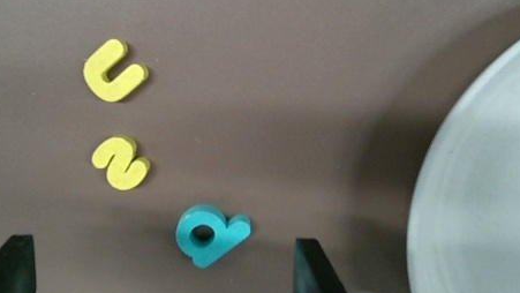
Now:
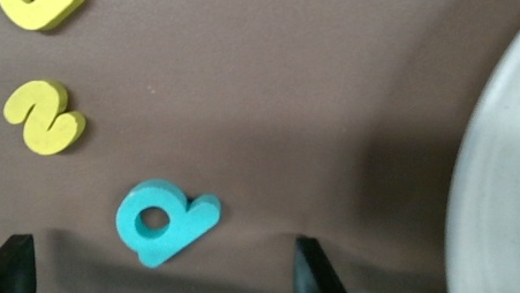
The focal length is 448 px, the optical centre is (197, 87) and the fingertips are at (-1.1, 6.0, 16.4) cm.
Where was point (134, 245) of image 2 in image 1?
[189, 252]
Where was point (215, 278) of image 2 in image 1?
[247, 275]
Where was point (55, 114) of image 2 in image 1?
[130, 161]
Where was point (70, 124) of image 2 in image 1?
[141, 167]
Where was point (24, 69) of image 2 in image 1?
[106, 128]
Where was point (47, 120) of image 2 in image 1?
[124, 165]
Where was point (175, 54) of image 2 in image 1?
[215, 114]
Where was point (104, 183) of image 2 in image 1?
[165, 208]
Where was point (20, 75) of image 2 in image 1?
[103, 133]
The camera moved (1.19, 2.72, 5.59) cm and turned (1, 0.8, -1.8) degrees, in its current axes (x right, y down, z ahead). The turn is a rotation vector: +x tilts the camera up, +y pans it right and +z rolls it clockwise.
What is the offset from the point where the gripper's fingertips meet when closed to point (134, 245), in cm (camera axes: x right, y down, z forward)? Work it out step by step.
In image 1: (189, 252)
Lens distortion: small
Without the rotation = (189, 252) rotated by (-1, -0.8, 1.8) degrees = (177, 261)
Parallax in x = 177 - 134 = 43 px
Pixels from centre = 177 - 197 = -20 px
Depth = (focal length * move right - pixels from centre * move ahead) / parallax = (448 * 1.19 - (-20) * 5.59) / 43 = (533.12 - (-111.8)) / 43 = 644.92 / 43 = 15.0 cm
Right of the camera = (x - centre x) * depth / focal length = (134 - 197) * 15.0 / 448 = -2.1 cm
Down from the camera = (y - centre y) * depth / focal length = (245 - 87) * 15.0 / 448 = 5.3 cm
Offset = (right, down, depth) - fingertips = (-2.1, 5.3, 15.0) - (-1.1, 6.0, 16.4) = (-1.0, -0.7, -1.4) cm
If I closed now, would that point be between the fingertips? yes
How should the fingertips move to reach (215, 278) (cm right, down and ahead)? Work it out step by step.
In image 1: (247, 275)
Lens distortion: small
Without the rotation = (247, 275) rotated by (-1, -0.8, 1.8) degrees = (235, 285)
Parallax in x = 235 - 215 = 20 px
Pixels from centre = 235 - 197 = 38 px
Depth = (focal length * move right - pixels from centre * move ahead) / parallax = (448 * 1.19 - 38 * 5.59) / 20 = (533.12 - 212.42) / 20 = 320.7 / 20 = 16.0 cm
Right of the camera = (x - centre x) * depth / focal length = (215 - 197) * 16.0 / 448 = 0.6 cm
Down from the camera = (y - centre y) * depth / focal length = (278 - 87) * 16.0 / 448 = 6.8 cm
Offset = (right, down, depth) - fingertips = (0.6, 6.8, 16.0) - (-1.1, 6.0, 16.4) = (1.7, 0.8, -0.4) cm
If I closed now, would that point be between the fingertips? yes
